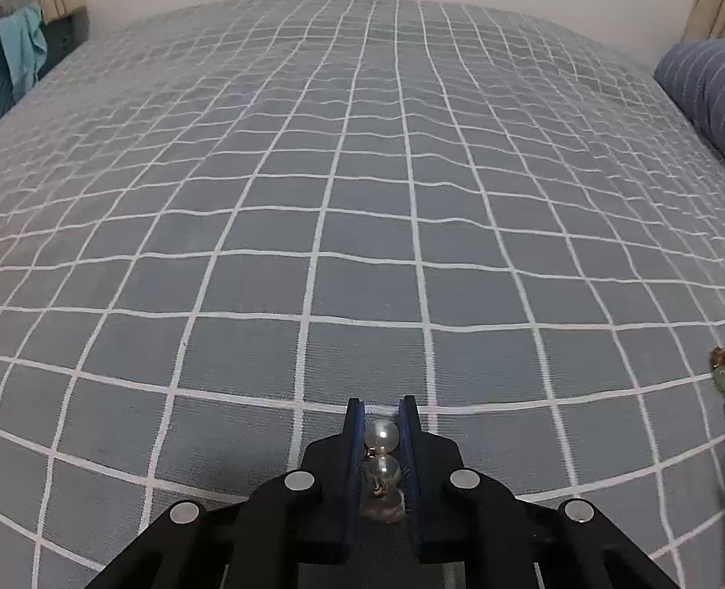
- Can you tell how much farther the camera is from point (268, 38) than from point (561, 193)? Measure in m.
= 0.247
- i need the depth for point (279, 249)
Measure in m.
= 0.175
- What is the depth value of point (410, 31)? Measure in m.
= 0.522
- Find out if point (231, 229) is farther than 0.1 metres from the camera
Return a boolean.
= True
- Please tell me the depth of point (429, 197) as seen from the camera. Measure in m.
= 0.215
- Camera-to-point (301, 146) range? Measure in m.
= 0.251
